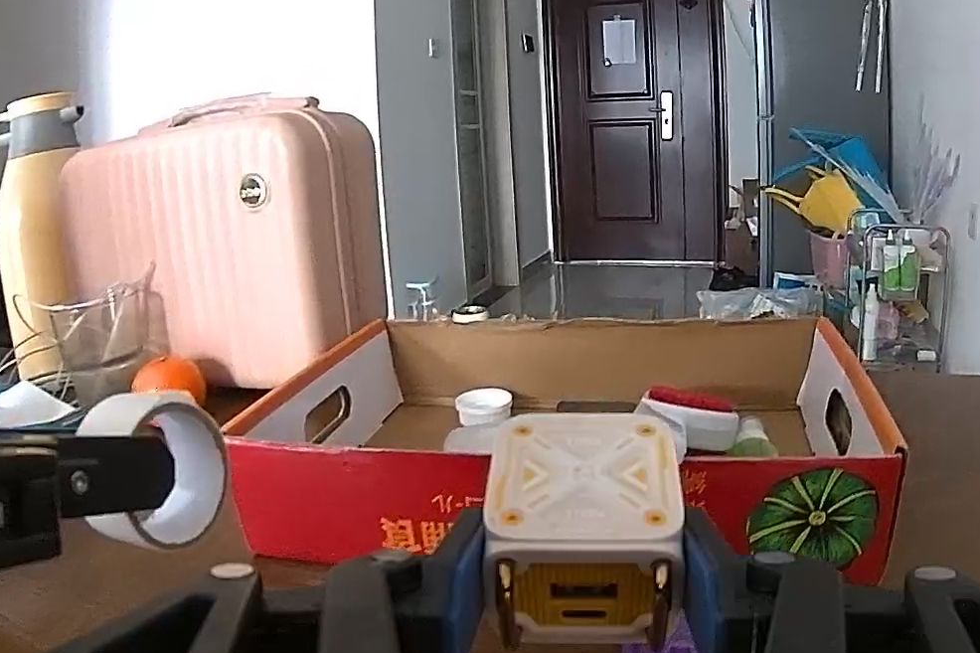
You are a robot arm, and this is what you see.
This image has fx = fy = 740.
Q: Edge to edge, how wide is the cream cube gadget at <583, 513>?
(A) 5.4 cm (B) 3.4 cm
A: B
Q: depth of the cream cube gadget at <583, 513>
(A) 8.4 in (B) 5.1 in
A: B
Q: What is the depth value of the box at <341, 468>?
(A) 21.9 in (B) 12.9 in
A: B
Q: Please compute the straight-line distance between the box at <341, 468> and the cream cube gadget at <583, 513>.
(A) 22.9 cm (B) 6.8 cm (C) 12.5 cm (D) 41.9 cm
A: A
